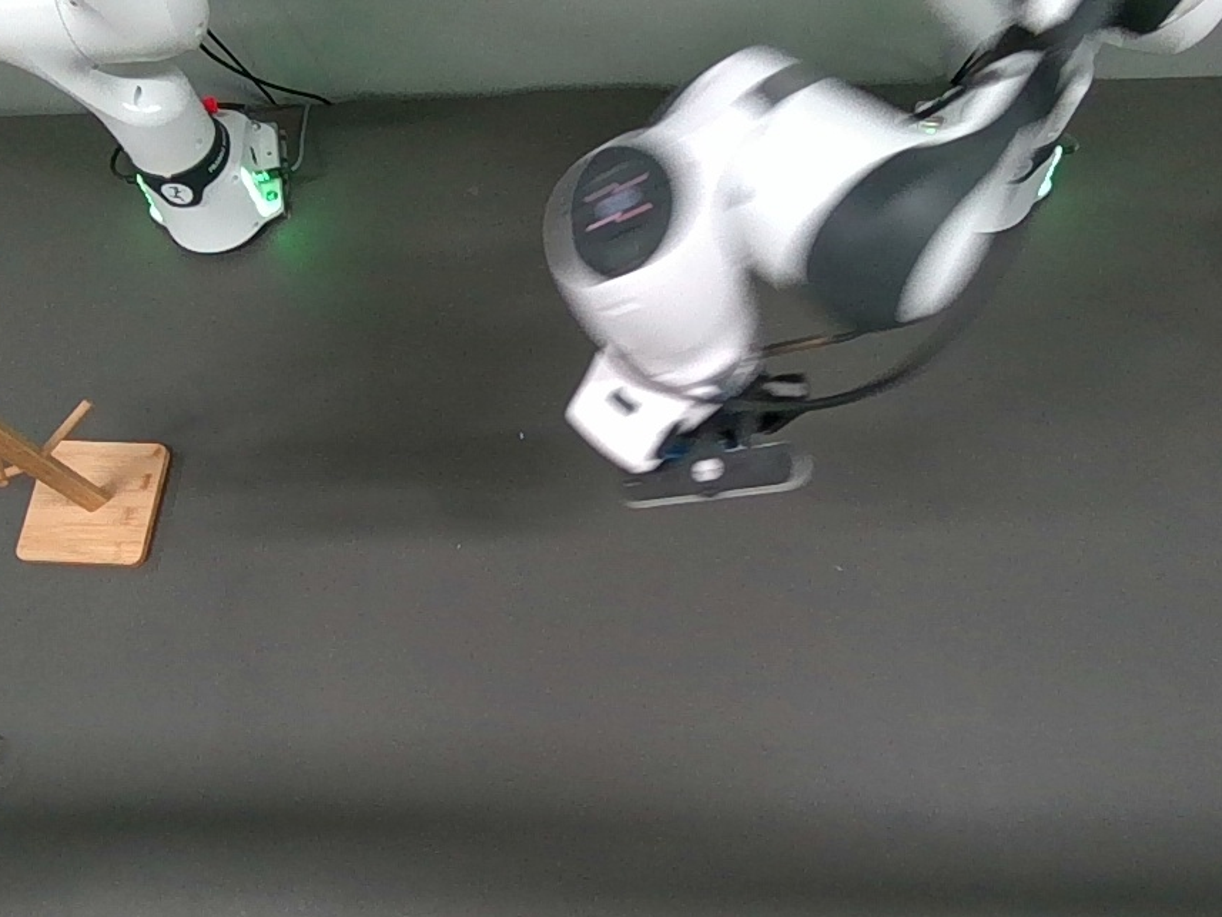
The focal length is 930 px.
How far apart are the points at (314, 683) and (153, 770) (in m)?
0.19
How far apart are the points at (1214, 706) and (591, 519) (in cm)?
70.7
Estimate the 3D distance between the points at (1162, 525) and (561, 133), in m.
0.92
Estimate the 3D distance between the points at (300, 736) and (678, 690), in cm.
42.4
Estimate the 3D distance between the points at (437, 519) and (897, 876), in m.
0.64
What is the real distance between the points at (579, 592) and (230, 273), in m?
0.66
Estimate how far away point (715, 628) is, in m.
1.06
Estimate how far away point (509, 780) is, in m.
1.01
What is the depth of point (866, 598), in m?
1.06
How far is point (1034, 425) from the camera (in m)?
1.13
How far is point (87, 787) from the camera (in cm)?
101.9
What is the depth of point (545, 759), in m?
1.02
